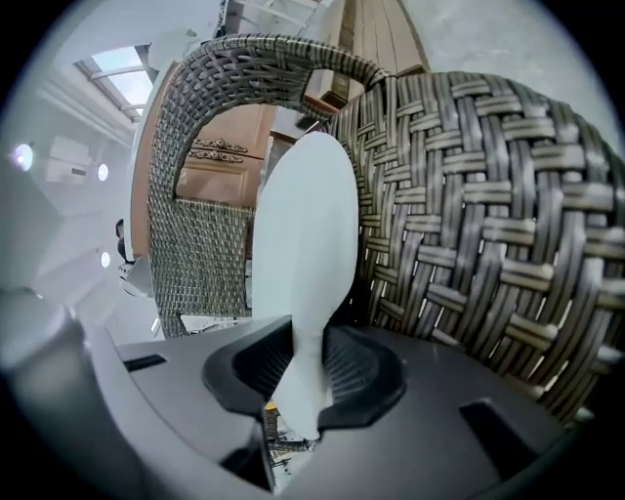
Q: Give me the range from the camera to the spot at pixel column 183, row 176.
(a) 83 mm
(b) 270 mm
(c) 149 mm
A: b
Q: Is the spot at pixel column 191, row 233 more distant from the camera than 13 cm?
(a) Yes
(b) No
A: a
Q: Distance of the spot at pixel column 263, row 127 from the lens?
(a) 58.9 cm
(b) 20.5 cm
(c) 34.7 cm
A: c
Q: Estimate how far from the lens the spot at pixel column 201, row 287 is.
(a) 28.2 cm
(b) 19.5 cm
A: a
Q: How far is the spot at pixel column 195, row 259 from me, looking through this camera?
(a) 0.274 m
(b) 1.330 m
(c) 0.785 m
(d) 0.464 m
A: a
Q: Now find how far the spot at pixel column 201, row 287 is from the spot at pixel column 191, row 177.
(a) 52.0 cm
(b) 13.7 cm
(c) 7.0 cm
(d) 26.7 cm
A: d
